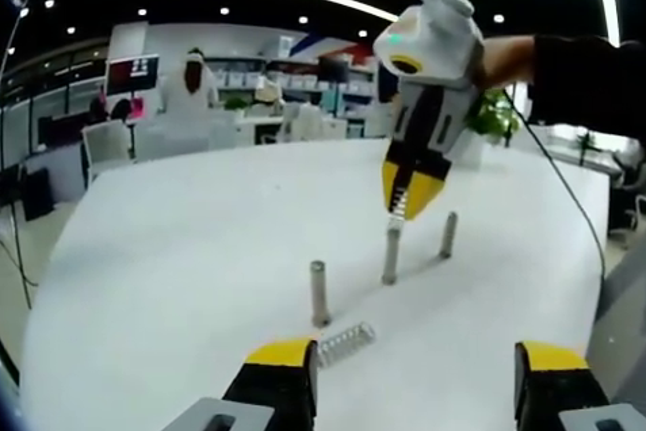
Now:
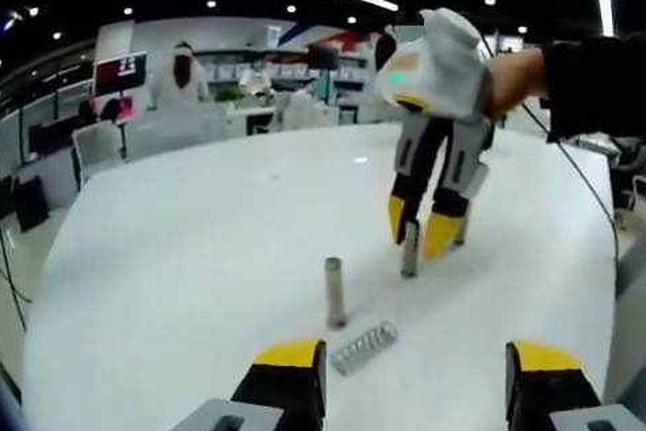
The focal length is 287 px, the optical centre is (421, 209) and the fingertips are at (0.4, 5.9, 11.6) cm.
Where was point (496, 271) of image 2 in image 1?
[478, 282]
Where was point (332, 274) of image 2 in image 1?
[317, 275]
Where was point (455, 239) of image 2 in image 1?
[441, 250]
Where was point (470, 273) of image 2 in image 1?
[452, 282]
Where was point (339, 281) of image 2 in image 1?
[323, 282]
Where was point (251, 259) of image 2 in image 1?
[248, 262]
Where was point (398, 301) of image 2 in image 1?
[380, 304]
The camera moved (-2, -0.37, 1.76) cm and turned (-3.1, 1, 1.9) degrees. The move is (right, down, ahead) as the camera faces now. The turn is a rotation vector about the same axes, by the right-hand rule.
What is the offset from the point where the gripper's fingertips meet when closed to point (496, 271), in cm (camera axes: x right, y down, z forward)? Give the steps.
Match in image 1: (478, 282)
Lens distortion: small
With the camera's turn undone = (478, 282) rotated by (3.1, -1, -1.9) degrees = (474, 264)
Shift in x = 474 - 496 = -22 px
Pixels from centre = 474 - 421 = 53 px
Depth = (focal length · move right - pixels from centre · move ahead) / shift = (287 · (-2) - 53 · 1.76) / (-22) = (-574 - 93.28) / (-22) = -667.28 / (-22) = 30.3 cm
Right of the camera ≈ 8.2 cm
Down from the camera ≈ 6.8 cm
Offset = (right, down, depth) - fingertips = (8.2, 6.8, 30.3) - (0.4, 5.9, 11.6) = (7.8, 0.9, 18.7) cm
Would the fingertips close on that exact spot? no
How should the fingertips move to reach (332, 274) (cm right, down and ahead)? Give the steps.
Match in image 1: (317, 275)
Lens distortion: too large to triangulate
Depth ≈ 17.9 cm
Right of the camera ≈ -5.9 cm
Down from the camera ≈ 4.2 cm
Offset = (right, down, depth) - fingertips = (-5.9, 4.2, 17.9) - (0.4, 5.9, 11.6) = (-6.3, -1.7, 6.3) cm
Would the fingertips close on that exact spot? no
